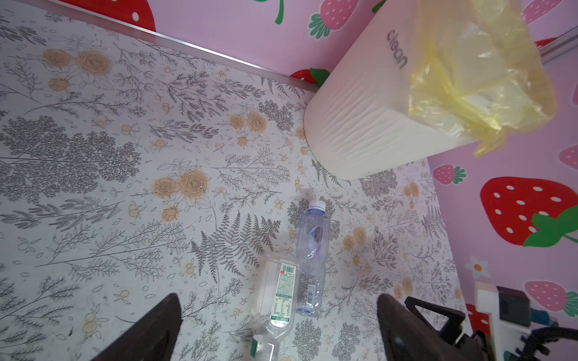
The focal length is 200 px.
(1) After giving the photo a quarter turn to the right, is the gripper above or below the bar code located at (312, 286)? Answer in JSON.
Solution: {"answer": "above"}
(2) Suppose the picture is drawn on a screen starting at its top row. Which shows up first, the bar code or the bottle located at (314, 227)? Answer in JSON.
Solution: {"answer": "the bottle"}
